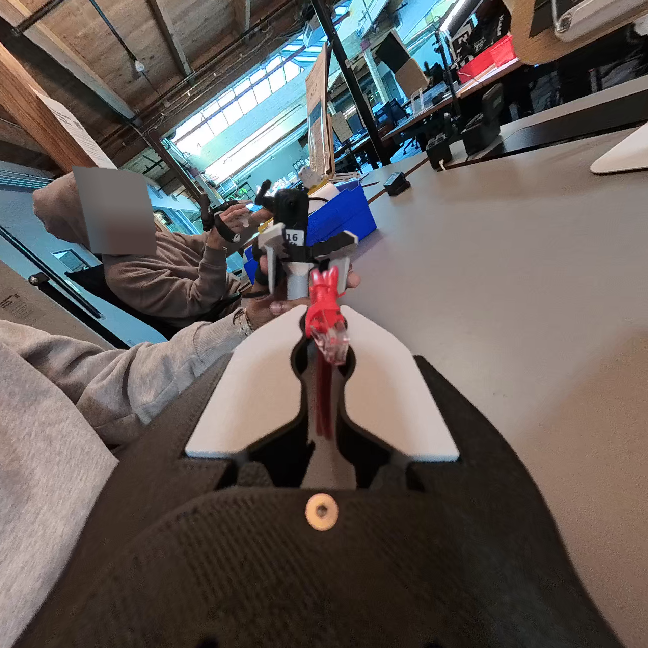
Distance from the spot at (342, 432) to the spot at (575, 511) in millimeters? Tell me briefly.
=> Looks like 121 millimeters.
Distance from the spot at (29, 370) to the spot at (475, 149) in millimeters? Tell me briefly.
=> Looks like 830 millimeters.
Distance from the spot at (7, 262) to the spot at (325, 75) in millimeters? Tell me briefly.
=> Looks like 4045 millimeters.
Does the spot at (7, 262) appear deeper in the image than the spot at (325, 75)?
=> yes
How far off is the spot at (345, 165) from whoever took this picture in millimeters? Tell me briefly.
=> That's 4133 millimeters.
What's the z-distance of the spot at (575, 511) from the camera in millimeters? Tell me briefly.
=> I'd estimate 117 millimeters.
Between the spot at (475, 149) and the spot at (29, 370), which is nearer the lens? Tell me briefly.
=> Going with the spot at (29, 370).
